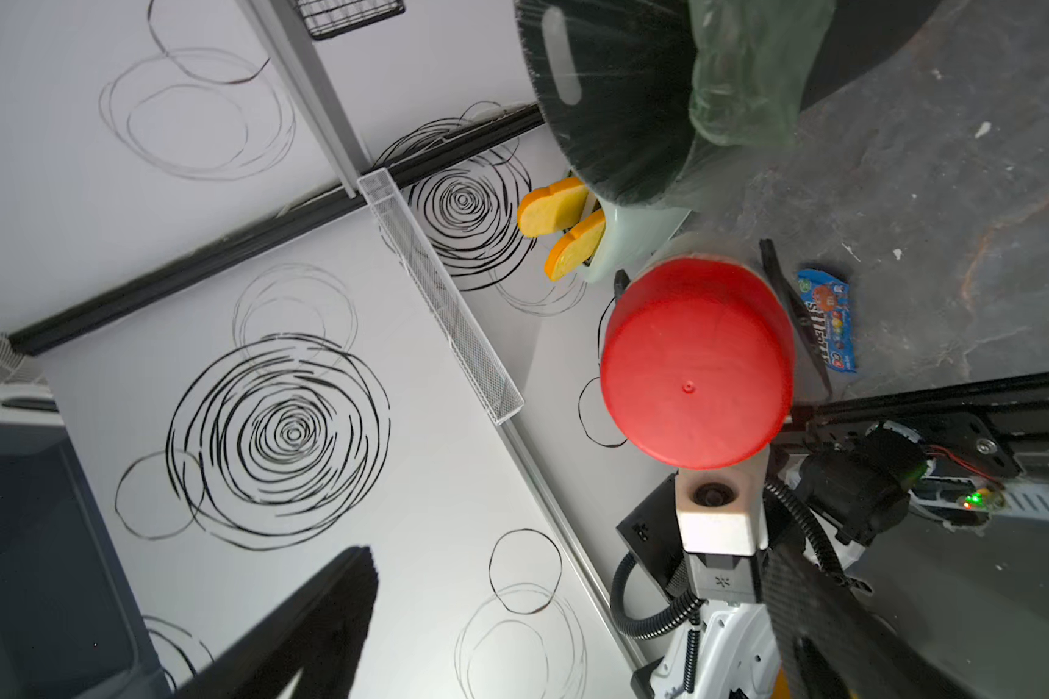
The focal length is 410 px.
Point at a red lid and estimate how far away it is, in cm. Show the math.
Position in the image: (697, 357)
Edge pixels: (602, 358), (792, 369)
Apparent size = √((792 - 602)² + (369 - 358)²) = 190 px
Physical size ≈ 5.9 cm
Depth = focal length × physical size / apparent size = 410 × 5.9 / 190 = 12.7 cm
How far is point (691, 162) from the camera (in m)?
0.229
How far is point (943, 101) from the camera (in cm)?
31.7
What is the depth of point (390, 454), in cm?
68.0
